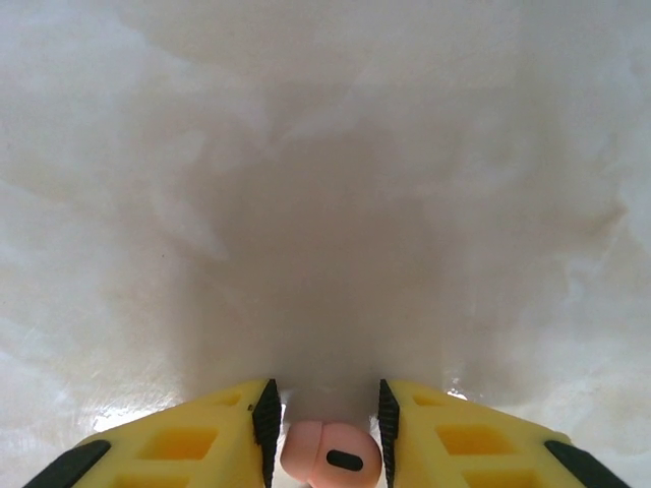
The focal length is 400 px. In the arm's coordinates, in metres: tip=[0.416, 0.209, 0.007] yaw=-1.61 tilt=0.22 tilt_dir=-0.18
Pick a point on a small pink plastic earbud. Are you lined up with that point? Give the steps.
Small pink plastic earbud: pixel (331, 463)
Spot straight below the gripper: (328, 399)
Offset right in the image ≈ -0.001 m
Offset up in the image ≈ -0.010 m
Image right, in the arm's axes = (cos(yaw), sin(yaw)) = (cos(-1.61), sin(-1.61)) = (-0.039, -0.999)
Image up, in the arm's axes = (-sin(yaw), cos(yaw)) = (0.999, -0.039)
Move = offset right * image right + offset up * image up = -0.001 * (-0.039, -0.999) + (-0.010) * (0.999, -0.039) = (-0.010, 0.001) m
Target = tip + move = (0.416, 0.209) + (-0.010, 0.001) = (0.406, 0.210) m
Length of the move = sqrt((-0.010)^2 + 0.001^2) = 0.010 m
Lined up (within 0.02 m)? 0.010 < 0.02, so yes
